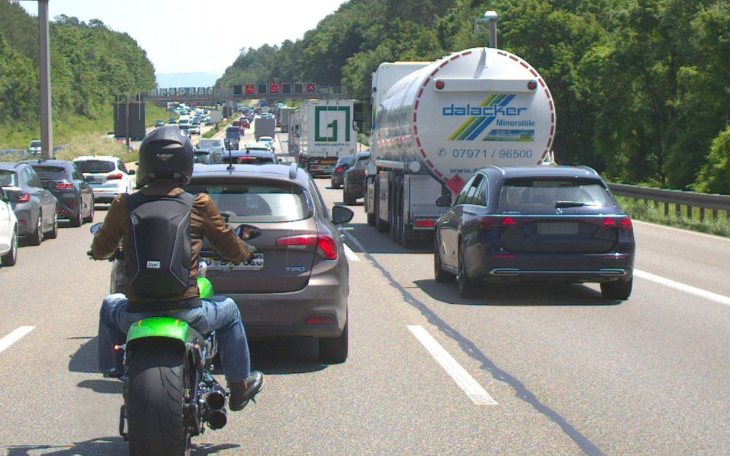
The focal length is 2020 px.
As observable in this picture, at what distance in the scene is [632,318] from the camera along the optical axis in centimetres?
1990

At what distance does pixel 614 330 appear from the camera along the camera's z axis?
60.5 feet

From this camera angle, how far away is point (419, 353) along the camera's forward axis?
1608 centimetres

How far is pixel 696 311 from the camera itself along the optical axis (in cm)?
2076

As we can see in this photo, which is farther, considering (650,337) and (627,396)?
(650,337)

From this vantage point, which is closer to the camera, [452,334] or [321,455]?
[321,455]

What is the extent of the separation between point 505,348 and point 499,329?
6.35 ft

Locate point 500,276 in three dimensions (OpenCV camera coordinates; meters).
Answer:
(1.42, 0.51, 21.43)

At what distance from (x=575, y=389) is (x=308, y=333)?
74.5 inches

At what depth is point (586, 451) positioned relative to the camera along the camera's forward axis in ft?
35.2

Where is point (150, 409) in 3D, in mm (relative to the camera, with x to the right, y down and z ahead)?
(-957, 803, 9029)

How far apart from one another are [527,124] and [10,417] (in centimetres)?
2186

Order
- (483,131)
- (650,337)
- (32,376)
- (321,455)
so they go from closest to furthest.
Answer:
(321,455) < (32,376) < (650,337) < (483,131)

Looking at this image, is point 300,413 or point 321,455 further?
point 300,413

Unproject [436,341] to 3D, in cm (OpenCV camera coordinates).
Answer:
(61, 95, 1705)

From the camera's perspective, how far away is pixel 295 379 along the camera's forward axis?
14.0 metres

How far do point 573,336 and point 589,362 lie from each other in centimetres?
226

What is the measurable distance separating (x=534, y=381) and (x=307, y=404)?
222 cm

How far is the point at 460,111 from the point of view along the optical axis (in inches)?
1299

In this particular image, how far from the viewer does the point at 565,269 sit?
2122 cm

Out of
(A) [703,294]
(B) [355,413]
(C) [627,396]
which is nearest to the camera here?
(B) [355,413]

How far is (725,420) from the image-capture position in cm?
1207

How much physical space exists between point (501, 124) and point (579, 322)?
14024mm
